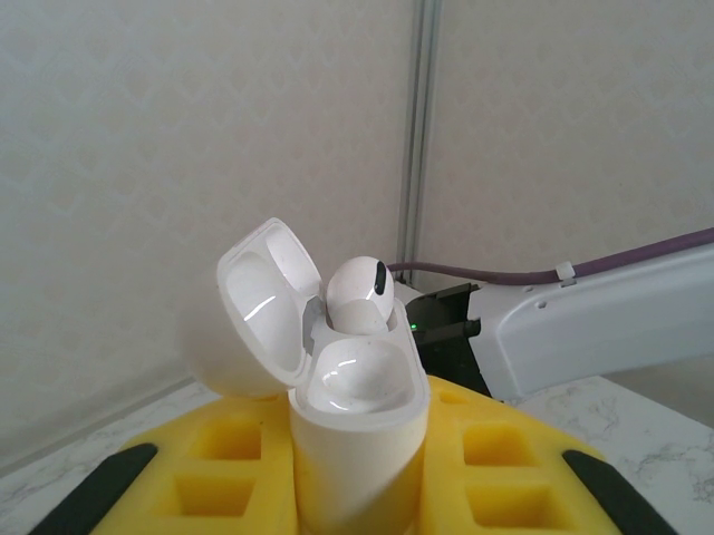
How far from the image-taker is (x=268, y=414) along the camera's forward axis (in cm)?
7.2

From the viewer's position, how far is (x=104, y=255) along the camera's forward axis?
512 mm

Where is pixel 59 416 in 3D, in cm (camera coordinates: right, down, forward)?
(-37.3, 18.9, 54.3)

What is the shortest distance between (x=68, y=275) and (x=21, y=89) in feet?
0.65

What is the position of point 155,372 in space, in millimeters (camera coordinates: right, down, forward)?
(-287, 153, 622)

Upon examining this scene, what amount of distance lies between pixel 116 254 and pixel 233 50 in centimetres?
28.9

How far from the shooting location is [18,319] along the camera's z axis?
471 millimetres

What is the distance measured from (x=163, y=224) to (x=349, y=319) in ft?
1.73

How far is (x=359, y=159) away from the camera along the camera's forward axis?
769 mm

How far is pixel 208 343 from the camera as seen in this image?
0.07 m

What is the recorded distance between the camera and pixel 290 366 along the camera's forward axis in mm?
69

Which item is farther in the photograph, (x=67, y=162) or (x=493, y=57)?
(x=493, y=57)

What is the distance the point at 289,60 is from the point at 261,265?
596mm

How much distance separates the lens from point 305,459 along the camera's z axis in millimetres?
63

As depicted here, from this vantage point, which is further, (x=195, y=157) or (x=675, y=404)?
(x=675, y=404)

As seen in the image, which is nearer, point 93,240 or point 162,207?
point 93,240

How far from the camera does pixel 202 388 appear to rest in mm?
624

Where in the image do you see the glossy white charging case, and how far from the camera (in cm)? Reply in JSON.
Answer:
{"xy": [357, 436], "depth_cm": 5.7}
